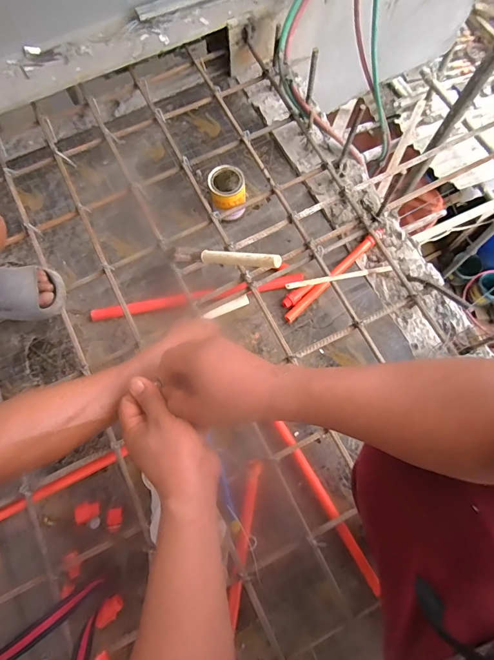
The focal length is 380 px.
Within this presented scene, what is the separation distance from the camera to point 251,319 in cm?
90.1

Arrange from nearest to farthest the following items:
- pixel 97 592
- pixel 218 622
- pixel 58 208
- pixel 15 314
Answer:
1. pixel 218 622
2. pixel 97 592
3. pixel 15 314
4. pixel 58 208

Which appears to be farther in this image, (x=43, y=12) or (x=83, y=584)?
(x=43, y=12)

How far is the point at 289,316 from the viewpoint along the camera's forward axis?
88.7 centimetres

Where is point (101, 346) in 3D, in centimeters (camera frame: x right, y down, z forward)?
(-33.4, 3.8, 87.2)

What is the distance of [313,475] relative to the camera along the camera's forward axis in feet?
2.492

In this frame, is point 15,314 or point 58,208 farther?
point 58,208

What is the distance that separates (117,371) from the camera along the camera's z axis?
0.451 meters

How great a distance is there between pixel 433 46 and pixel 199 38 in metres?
0.996

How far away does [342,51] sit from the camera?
4.360ft

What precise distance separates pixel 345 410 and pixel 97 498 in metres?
0.633

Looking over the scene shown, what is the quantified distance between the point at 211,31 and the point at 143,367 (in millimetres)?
997

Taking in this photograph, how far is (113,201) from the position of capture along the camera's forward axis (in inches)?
38.05

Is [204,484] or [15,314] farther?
[15,314]

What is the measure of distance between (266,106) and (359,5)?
0.334m

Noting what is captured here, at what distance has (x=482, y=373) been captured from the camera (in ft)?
1.004

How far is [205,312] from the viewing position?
32.48 inches

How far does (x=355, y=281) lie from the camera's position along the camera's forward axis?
3.009 feet

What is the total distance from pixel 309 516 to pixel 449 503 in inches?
17.91

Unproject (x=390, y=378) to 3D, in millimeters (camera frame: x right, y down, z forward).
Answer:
(128, 43, 338)

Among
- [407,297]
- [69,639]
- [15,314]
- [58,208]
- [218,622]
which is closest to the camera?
[218,622]

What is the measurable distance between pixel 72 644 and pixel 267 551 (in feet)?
1.195

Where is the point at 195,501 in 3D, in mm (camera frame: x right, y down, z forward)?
(-50, 166, 369)
